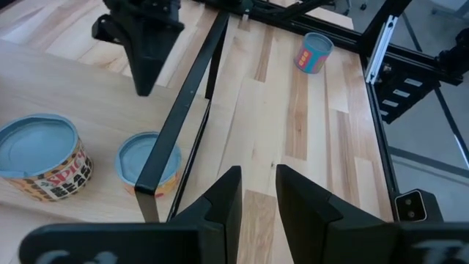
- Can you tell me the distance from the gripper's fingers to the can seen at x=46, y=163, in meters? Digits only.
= 0.193
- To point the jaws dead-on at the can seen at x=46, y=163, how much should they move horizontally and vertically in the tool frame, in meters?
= left: 0.172 and down: 0.036
